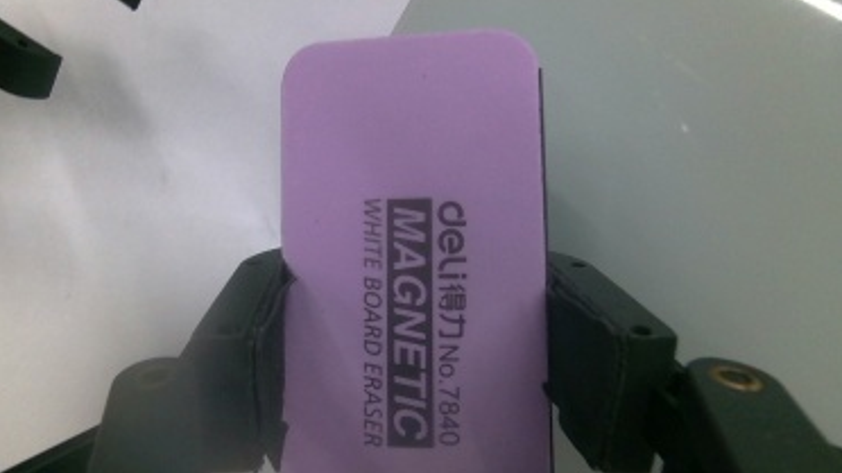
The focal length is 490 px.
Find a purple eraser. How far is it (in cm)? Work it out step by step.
Pixel: (417, 408)
Endpoints: (297, 279), (544, 279)
Apparent span = 544 − 297 = 247 px
Real span ≈ 4.1 cm
Depth = focal length × real span / apparent span = 490 × 4.1 / 247 = 8.1 cm
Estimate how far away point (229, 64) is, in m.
0.315
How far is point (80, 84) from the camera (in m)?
0.279
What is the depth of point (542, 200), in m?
0.080
